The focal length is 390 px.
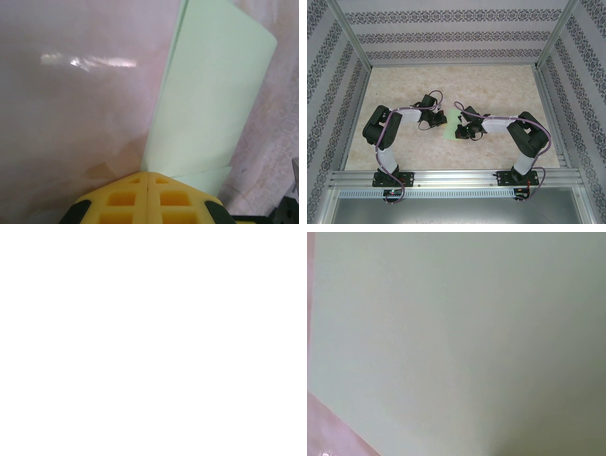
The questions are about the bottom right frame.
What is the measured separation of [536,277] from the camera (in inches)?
2.78

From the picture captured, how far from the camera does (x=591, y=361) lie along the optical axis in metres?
0.068

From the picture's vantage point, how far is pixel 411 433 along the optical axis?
4.23 inches

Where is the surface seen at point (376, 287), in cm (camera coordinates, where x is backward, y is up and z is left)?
(-10.0, 1.4, 2.0)

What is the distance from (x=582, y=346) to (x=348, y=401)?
8.0cm

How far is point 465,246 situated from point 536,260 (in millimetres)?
16

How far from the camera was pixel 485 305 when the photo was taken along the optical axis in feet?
0.262

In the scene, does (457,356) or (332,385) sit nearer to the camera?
(457,356)

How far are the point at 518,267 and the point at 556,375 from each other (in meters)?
0.022

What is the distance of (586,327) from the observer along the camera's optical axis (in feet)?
0.220

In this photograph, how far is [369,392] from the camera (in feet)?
0.377

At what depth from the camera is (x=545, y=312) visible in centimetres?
7.1

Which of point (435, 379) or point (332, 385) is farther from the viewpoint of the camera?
point (332, 385)

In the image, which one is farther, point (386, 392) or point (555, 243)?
point (386, 392)

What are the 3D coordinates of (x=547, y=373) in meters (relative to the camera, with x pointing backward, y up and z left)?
(-0.075, -0.006, -0.018)

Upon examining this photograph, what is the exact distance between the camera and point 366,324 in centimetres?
10.7

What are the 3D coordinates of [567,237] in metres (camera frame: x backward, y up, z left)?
(-0.065, 0.018, -0.019)

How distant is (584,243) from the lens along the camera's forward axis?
0.063m

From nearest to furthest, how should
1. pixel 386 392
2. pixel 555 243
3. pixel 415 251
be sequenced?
pixel 555 243, pixel 415 251, pixel 386 392

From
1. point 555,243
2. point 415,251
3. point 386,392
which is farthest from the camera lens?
point 386,392

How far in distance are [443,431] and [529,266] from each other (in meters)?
0.049
